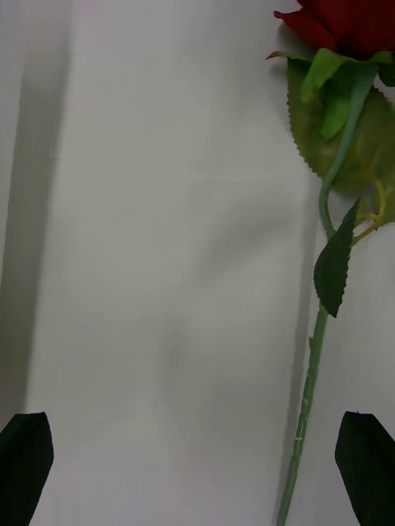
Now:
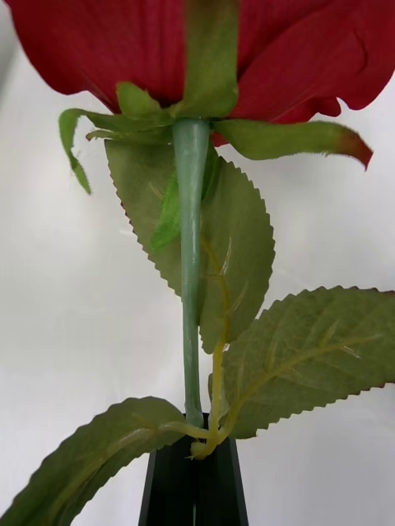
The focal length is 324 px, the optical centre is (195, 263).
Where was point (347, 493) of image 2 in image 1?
out of view
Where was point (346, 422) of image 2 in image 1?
out of view
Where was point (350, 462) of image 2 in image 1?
out of view
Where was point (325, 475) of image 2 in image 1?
out of view
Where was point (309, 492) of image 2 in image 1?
out of view
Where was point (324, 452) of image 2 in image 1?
out of view
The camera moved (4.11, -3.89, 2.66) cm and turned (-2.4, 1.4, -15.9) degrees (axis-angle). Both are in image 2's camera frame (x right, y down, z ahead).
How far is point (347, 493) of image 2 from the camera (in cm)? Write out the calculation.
In image 1: out of view, so can't triangulate
Depth by eye ≈ 17.1 cm
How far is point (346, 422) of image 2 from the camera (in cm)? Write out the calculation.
In image 1: out of view, so can't triangulate
Depth by eye ≈ 16.2 cm
